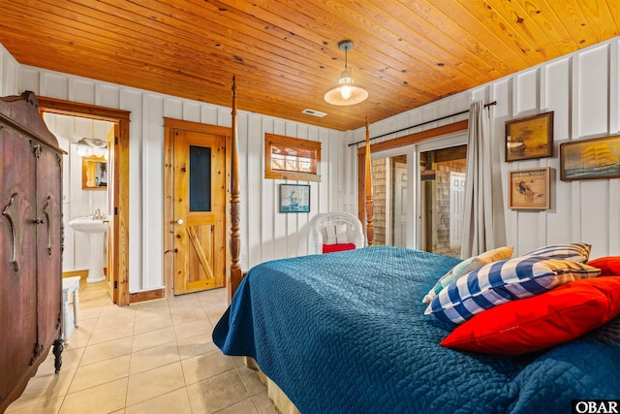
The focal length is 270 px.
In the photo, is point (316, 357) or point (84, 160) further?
point (84, 160)

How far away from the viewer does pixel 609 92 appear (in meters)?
2.22

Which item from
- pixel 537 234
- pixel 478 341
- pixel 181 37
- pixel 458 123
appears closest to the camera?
pixel 478 341

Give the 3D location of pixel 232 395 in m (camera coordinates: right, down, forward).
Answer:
(-0.49, 1.19, 1.72)

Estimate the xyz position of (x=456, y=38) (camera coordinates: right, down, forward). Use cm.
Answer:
(119, -137, 220)

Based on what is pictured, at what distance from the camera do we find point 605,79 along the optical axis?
7.35 feet

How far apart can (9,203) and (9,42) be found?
2.04 m

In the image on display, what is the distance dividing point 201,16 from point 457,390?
2524mm

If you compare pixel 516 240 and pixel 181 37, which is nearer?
pixel 181 37

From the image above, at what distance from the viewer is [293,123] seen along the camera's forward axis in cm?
444

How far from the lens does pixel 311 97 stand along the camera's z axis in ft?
11.3

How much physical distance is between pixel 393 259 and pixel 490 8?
1.89 metres

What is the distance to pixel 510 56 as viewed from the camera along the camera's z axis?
2.47m

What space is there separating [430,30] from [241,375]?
2.92 meters

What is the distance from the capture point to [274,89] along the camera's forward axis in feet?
10.5

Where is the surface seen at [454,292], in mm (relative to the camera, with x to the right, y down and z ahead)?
(550, 324, 1032)

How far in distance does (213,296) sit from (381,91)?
3292 mm

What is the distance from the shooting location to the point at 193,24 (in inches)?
80.7

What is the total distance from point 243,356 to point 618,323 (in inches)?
77.1

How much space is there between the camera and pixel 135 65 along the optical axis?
104 inches

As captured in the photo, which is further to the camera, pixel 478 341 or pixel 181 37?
pixel 181 37

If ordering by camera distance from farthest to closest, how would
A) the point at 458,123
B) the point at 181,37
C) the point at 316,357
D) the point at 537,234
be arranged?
the point at 458,123 → the point at 537,234 → the point at 181,37 → the point at 316,357

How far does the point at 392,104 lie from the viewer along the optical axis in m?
3.65
